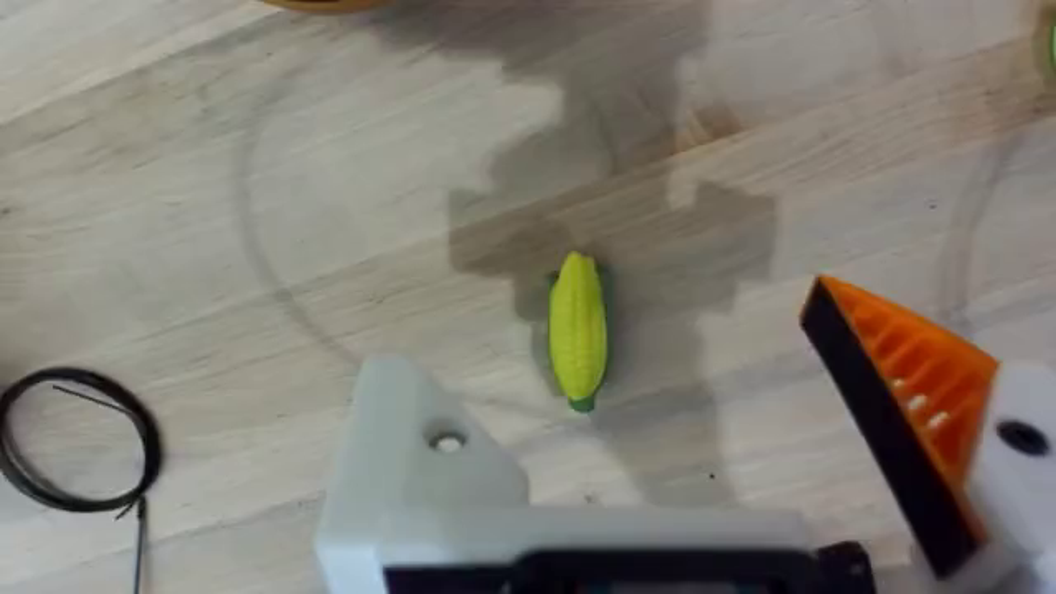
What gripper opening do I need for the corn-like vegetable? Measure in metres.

approx. 0.034 meters

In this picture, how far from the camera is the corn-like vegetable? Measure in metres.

approx. 0.337 meters

